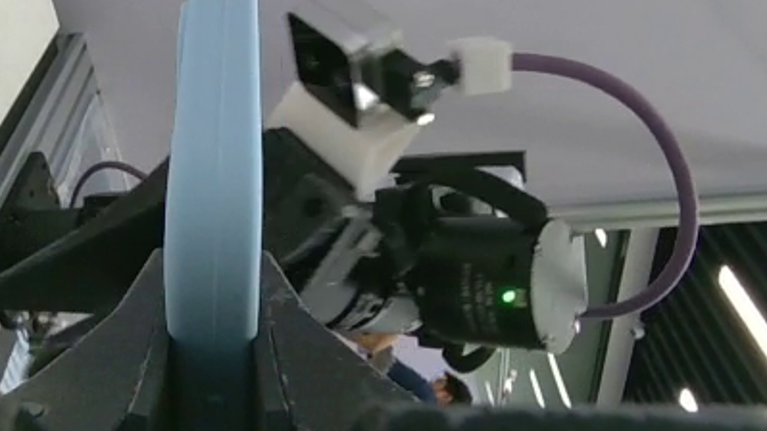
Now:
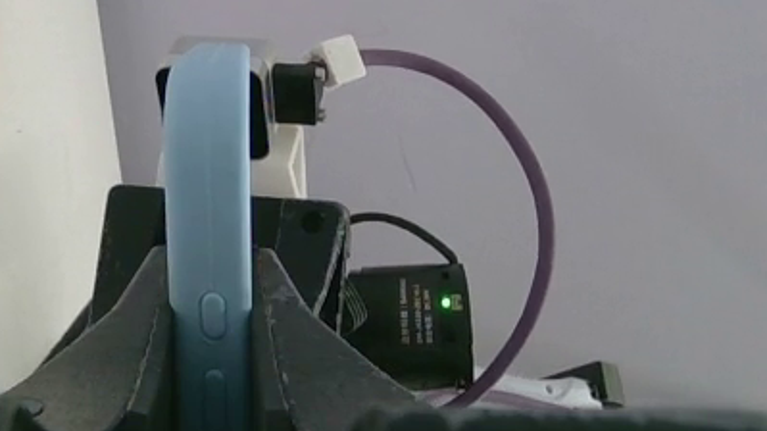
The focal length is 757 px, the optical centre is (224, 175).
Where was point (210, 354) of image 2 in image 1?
moved
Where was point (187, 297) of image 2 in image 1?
moved
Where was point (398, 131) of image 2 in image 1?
out of view
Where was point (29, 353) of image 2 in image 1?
out of view
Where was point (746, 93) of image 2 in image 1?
out of view
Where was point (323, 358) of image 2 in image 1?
on the gripper
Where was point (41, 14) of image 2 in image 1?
out of view
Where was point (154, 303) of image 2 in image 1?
on the gripper
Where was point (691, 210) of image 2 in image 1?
out of view
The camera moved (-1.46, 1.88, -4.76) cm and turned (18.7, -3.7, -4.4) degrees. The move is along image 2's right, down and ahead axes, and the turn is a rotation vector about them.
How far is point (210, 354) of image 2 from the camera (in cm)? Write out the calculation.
Match in image 1: it moved, so can't triangulate
Depth by eye ≈ 10.3 cm
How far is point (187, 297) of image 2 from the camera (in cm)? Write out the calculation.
Match in image 1: it moved, so can't triangulate
Depth by eye ≈ 10.3 cm
